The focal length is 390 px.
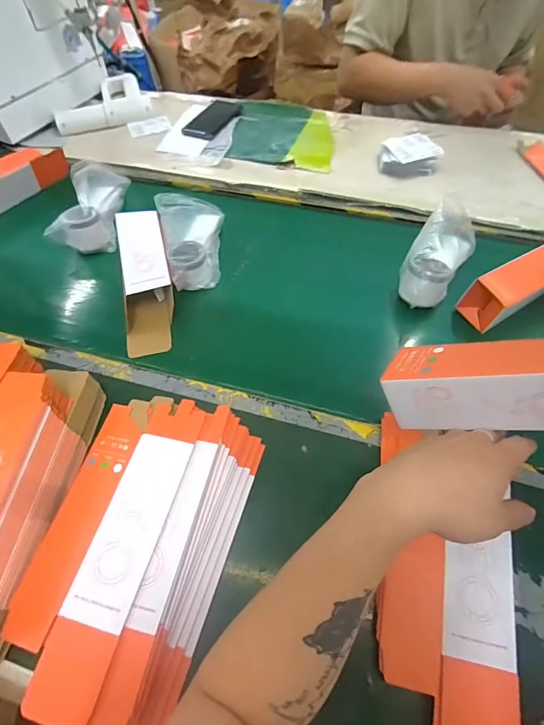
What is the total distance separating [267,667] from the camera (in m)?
0.261

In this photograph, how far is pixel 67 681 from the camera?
0.324 metres

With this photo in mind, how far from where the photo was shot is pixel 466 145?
80.2 centimetres

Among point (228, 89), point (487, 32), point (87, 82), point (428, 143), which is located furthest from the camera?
point (228, 89)

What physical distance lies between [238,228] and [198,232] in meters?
0.082

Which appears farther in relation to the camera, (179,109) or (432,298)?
(179,109)

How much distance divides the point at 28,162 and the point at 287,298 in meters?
0.541

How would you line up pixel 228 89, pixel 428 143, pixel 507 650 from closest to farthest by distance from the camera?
pixel 507 650 → pixel 428 143 → pixel 228 89

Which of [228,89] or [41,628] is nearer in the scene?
[41,628]

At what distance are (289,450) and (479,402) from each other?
0.718 feet

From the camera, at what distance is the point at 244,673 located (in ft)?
0.867

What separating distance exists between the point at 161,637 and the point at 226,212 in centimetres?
62.2

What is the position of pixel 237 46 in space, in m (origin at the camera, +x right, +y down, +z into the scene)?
(-0.126, -1.191, 1.524)

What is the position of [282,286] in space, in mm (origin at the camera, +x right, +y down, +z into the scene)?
(18, -122, 635)

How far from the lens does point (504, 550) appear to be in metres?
0.360

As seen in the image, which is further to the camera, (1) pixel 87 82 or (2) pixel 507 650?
(1) pixel 87 82

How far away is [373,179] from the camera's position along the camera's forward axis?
2.474 ft

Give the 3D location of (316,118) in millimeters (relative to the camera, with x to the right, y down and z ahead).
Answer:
(101, -538, 880)

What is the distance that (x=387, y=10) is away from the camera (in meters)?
0.820

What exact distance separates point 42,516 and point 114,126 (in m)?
0.843

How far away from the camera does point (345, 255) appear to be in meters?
0.628

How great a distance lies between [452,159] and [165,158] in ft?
1.889

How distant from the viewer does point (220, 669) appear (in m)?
0.271
